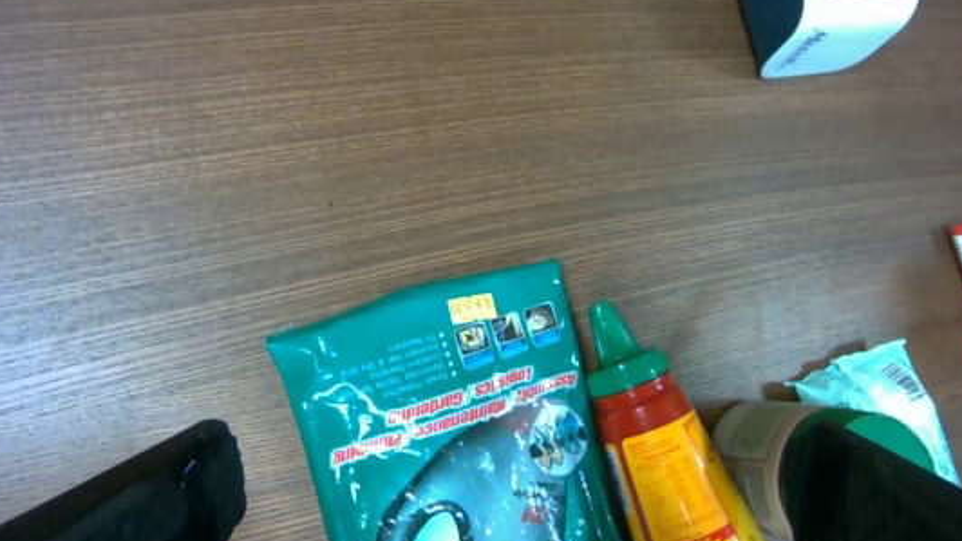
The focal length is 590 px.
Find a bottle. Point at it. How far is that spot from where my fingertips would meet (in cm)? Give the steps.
Where the fingertips would meet: at (516, 452), depth ≈ 9.5 cm
Bottle: at (695, 531), depth ≈ 25.3 cm
Forward = object depth − fingertip depth = 25.3 − 9.5 = 15.8 cm
Right of the fingertips ≈ 7.6 cm
Down from the fingertips ≈ 9.0 cm
Distance = √(forward² + right² + down²) = √(15.8² + 7.6² + 9.0²) = 19.7 cm
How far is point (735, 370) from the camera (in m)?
0.331
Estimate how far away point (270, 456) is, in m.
0.257
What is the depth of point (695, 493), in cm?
25.6
